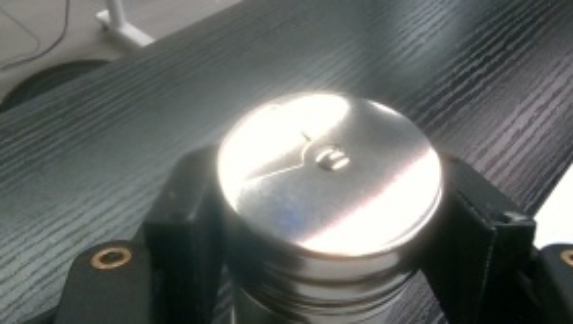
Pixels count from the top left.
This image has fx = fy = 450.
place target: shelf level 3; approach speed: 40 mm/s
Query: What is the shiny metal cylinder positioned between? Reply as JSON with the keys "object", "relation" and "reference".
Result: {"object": "shiny metal cylinder", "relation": "between", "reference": "gripper fingers"}
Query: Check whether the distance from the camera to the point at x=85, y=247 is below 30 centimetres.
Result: yep
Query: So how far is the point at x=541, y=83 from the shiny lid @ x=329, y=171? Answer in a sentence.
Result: I get 20.8 centimetres.
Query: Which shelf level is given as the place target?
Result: Level 3
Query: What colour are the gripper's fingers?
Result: Black
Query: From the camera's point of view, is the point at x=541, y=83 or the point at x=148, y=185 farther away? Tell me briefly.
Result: The point at x=541, y=83, I'd say.
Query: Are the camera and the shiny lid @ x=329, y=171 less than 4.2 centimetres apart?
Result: nope
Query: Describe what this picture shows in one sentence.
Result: A robot gripper's two dark fingers are on either side of a shiny metal container, with a dark wood-grain table behind it.
